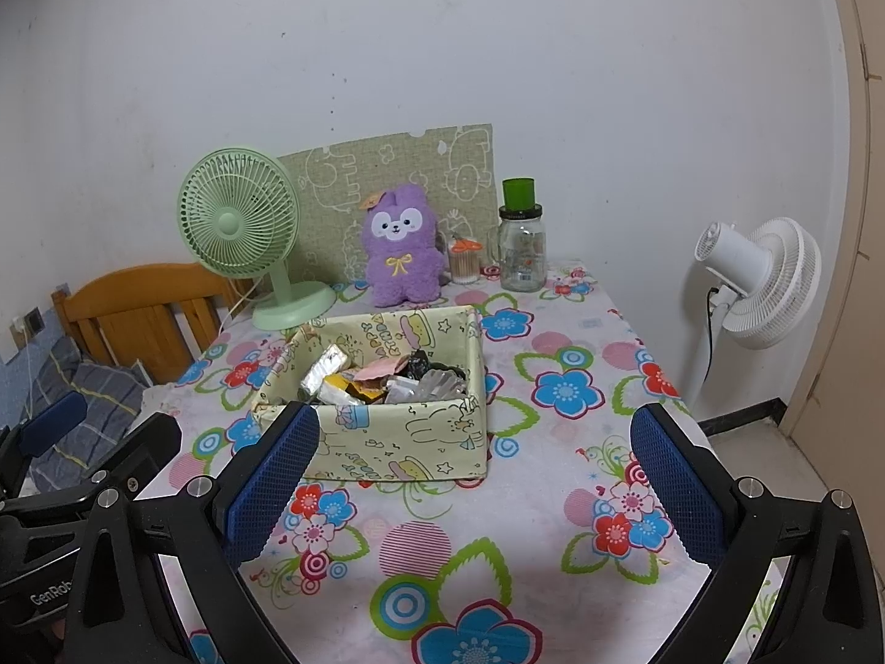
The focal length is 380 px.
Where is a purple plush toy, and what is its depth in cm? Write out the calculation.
Location: (403, 269)
Opposite edges: (364, 249), (434, 241)
Apparent span = √((434 - 364)² + (249 - 241)²) = 70 px
True span ≈ 12.5 cm
Depth = focal length × true span / apparent span = 380 × 12.5 / 70 = 67.9 cm
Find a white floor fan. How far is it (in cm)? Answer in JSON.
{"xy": [768, 272], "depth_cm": 57.5}
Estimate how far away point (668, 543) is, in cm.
21.9
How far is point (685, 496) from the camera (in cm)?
7.0
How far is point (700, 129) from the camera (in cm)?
65.1
